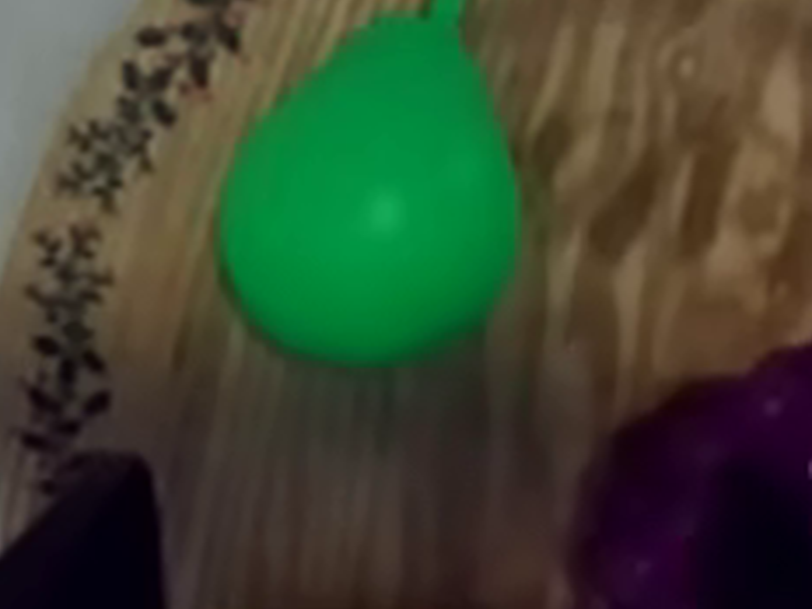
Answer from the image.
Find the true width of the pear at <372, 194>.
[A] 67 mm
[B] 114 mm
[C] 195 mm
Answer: [A] 67 mm
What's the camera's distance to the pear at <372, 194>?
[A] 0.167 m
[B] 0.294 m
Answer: [B] 0.294 m
